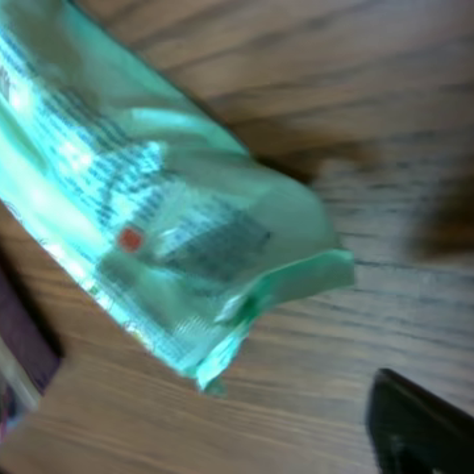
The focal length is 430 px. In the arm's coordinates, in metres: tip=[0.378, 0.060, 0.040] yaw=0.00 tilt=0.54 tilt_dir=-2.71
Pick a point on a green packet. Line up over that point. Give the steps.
Green packet: at (192, 237)
Spot straight below the gripper: (207, 349)
Offset right in the image ≈ -0.009 m
Offset up in the image ≈ 0.024 m
Image right, in the arm's axes = (cos(yaw), sin(yaw)) = (cos(0.00), sin(0.00)) = (1.000, 0.000)
Image up, in the arm's axes = (-sin(yaw), cos(yaw)) = (0.000, 1.000)
Move = offset right * image right + offset up * image up = -0.009 * (1.000, 0.000) + 0.024 * (0.000, 1.000) = (-0.009, 0.024) m
Goal = tip + move = (0.378, 0.060) + (-0.009, 0.024) = (0.369, 0.084) m
Length of the move = sqrt((-0.009)^2 + 0.024^2) = 0.026 m
Lined up before the move (within 0.02 m)? 0.026 >= 0.02, so no
